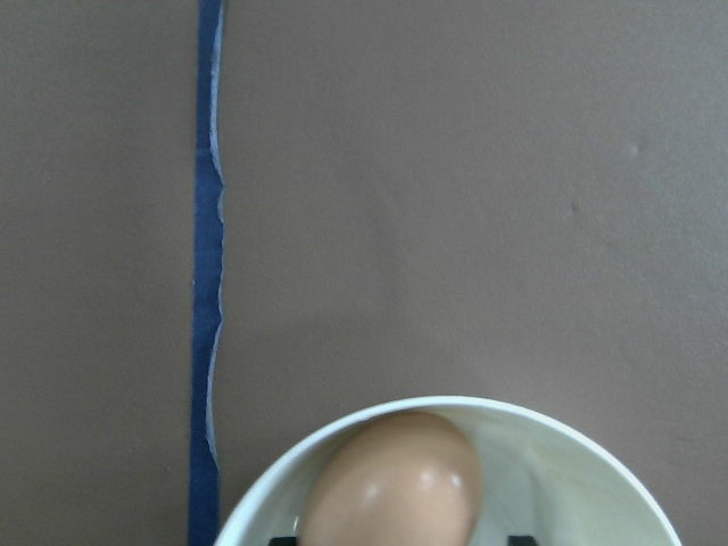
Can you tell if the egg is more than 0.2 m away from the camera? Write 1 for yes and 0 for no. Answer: 0
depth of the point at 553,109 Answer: 0.179 m
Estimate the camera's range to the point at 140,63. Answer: 0.181 m
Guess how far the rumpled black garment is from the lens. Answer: Rumpled black garment not visible
